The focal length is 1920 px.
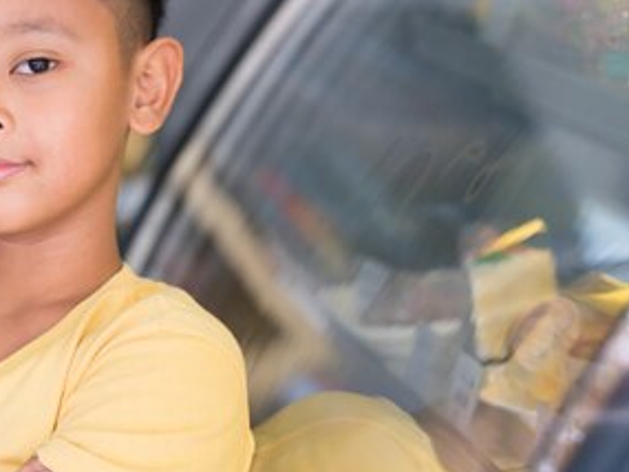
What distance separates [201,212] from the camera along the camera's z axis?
167cm

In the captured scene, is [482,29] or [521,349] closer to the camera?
[521,349]

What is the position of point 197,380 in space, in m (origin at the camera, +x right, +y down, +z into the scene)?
(-0.06, 0.07, 0.98)

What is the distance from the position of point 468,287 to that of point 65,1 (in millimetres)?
363

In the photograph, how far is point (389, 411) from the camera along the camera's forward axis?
3.86 ft

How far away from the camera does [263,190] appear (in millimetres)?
1634

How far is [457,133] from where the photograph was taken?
1.41m

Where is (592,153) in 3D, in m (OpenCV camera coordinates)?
(0.17, -0.05, 1.22)

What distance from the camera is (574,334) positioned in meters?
1.05

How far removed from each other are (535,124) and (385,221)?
174mm

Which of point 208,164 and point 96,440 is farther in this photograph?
point 208,164

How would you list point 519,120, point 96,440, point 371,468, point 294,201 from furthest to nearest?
point 294,201 > point 519,120 > point 371,468 > point 96,440

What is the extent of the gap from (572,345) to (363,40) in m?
0.65

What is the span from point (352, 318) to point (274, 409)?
0.30 ft

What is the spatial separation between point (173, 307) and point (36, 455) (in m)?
0.11

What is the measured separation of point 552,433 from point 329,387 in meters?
0.37

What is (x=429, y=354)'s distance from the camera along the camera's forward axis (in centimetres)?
122

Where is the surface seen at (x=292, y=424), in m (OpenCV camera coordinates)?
(-0.01, 0.12, 1.23)

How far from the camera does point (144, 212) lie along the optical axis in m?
1.71

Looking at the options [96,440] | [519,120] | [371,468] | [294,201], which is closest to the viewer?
[96,440]

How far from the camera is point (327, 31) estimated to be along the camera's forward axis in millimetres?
1670

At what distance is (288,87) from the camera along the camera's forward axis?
65.7 inches

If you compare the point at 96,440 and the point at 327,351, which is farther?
the point at 327,351
